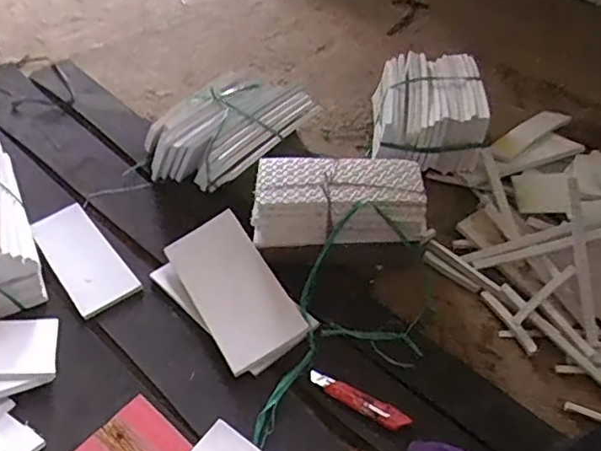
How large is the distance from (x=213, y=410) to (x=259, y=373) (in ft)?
0.279

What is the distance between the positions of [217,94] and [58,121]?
0.368 metres

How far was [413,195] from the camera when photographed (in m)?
0.944

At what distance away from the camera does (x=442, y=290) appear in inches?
38.22

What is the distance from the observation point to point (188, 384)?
2.832ft

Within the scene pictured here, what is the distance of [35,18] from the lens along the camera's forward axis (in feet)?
5.209

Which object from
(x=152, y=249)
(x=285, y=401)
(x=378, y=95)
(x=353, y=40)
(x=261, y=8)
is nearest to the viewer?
(x=285, y=401)

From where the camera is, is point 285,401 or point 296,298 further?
point 296,298

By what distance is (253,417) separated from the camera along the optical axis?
836 mm

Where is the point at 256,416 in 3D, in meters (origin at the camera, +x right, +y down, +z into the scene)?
(-0.064, 0.281, 0.833)

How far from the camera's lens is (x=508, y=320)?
3.058 feet

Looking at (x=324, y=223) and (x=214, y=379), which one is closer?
(x=214, y=379)

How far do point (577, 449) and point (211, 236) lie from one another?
0.616 meters

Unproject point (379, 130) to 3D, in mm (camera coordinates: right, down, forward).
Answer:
(159, -189, 1164)

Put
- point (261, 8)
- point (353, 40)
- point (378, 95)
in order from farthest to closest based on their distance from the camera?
point (261, 8)
point (353, 40)
point (378, 95)

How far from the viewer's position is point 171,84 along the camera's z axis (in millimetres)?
1393

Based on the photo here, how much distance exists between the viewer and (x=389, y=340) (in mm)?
894

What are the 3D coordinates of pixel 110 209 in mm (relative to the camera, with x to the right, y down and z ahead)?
(-367, -29, 1116)

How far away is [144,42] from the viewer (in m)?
1.547

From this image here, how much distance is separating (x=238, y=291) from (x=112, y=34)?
0.948 m

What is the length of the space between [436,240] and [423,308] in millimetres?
144

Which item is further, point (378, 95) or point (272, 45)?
point (272, 45)

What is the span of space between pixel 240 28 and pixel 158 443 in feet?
4.007
